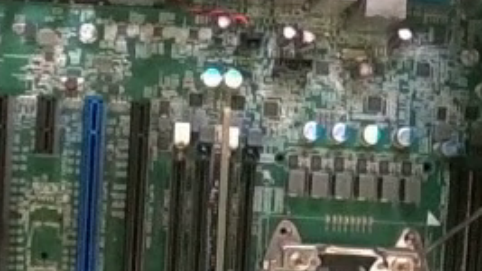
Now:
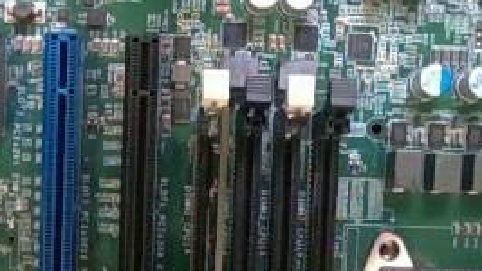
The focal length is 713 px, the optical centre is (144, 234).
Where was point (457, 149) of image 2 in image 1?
[327, 171]
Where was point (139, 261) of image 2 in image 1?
[136, 234]
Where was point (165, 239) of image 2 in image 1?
[152, 221]
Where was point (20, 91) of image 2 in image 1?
[67, 130]
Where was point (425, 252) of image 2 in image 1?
[307, 232]
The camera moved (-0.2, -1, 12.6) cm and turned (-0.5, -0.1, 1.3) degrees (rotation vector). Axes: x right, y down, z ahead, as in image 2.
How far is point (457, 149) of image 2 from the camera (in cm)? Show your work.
Same point in image 1: (327, 171)
Lens distortion: small
Corrected for the turn = (327, 171) rotated by (0.5, 0.1, -1.3) degrees = (327, 161)
Shift in x = 327 - 457 = -130 px
Pixels from centre = 327 - 144 = 183 px
Depth = (focal length * move right - pixels from centre * move ahead) / shift = (713 * (-0.2) - 183 * 12.6) / (-130) = (-142.6 - 2305.8) / (-130) = -2448.4 / (-130) = 18.8 cm
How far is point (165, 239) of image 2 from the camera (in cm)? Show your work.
Same point in image 1: (152, 221)
Lens distortion: small
Corrected for the turn = (152, 221) rotated by (0.5, 0.1, -1.3) degrees = (153, 215)
Shift in y = 215 - 239 = -24 px
Pixels from centre = 215 - 234 = -19 px
Depth = (focal length * move down - pixels from centre * move ahead) / shift = (713 * (-1) - (-19) * 12.6) / (-24) = (-713 - (-239.4)) / (-24) = -473.6 / (-24) = 19.7 cm
